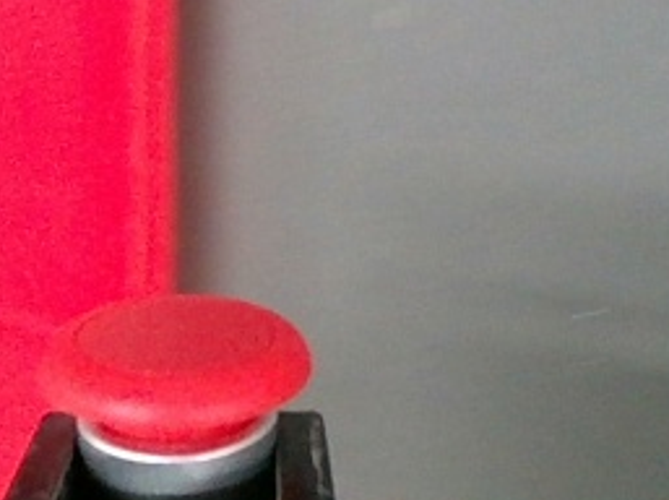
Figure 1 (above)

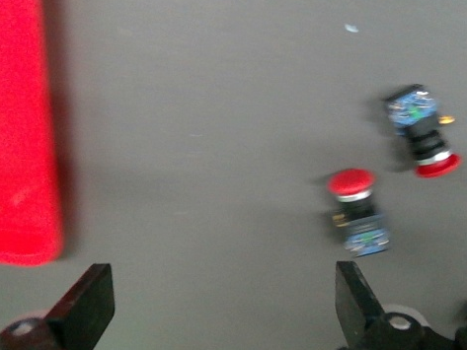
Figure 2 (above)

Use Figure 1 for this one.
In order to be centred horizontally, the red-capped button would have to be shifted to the right.
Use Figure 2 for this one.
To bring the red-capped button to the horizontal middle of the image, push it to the left.
